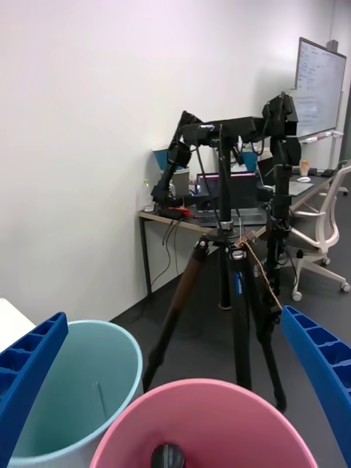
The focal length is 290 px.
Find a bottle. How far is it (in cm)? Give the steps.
Pixel: (148, 207)
Endpoints: (148, 179), (148, 210)
Apparent span = 210 - 179 = 31 px
True span ~ 20.6 cm
Distance = focal length * true span / apparent span = 290 * 20.6 / 31 = 192.7 cm
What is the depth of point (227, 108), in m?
2.39
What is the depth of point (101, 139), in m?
1.56
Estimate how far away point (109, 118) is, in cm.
157.1
